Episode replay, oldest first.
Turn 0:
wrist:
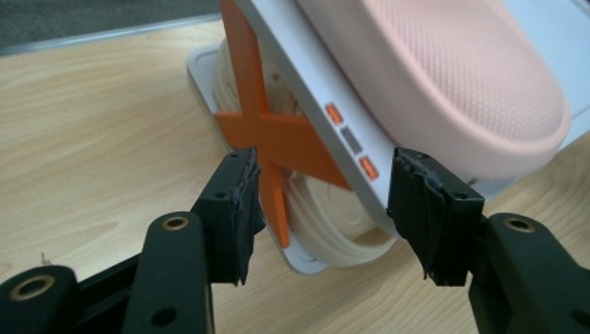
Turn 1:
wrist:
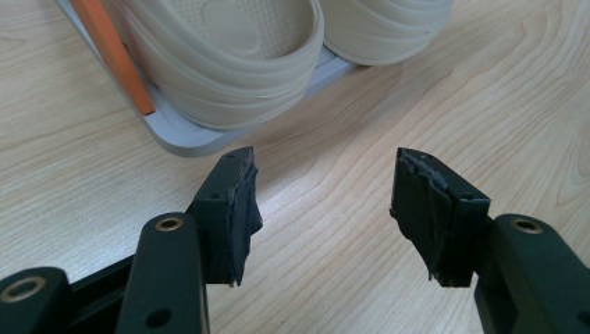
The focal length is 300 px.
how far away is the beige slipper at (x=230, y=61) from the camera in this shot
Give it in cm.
Maybe 12.4 cm.

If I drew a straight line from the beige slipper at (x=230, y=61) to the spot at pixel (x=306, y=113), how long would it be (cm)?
Straight line: 8.2 cm.

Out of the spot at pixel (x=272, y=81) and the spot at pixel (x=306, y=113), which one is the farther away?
Probably the spot at pixel (x=306, y=113).

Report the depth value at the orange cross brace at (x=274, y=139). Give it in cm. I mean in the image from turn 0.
Its depth is about 18.2 cm.

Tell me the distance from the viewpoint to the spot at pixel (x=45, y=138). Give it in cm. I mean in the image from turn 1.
Roughly 15.2 cm.

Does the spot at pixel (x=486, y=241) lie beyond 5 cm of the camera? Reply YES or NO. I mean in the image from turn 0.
YES

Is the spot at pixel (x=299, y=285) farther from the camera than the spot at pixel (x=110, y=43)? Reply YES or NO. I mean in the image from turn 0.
NO

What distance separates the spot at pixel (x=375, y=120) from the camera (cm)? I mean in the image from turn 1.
Maybe 21.0 cm.

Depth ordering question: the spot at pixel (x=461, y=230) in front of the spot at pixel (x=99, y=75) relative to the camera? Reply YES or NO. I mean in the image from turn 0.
YES

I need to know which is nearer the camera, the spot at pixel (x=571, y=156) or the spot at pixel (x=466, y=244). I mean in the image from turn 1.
The spot at pixel (x=466, y=244) is closest.

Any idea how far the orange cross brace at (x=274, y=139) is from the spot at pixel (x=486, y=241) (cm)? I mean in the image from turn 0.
13.0 cm or so.

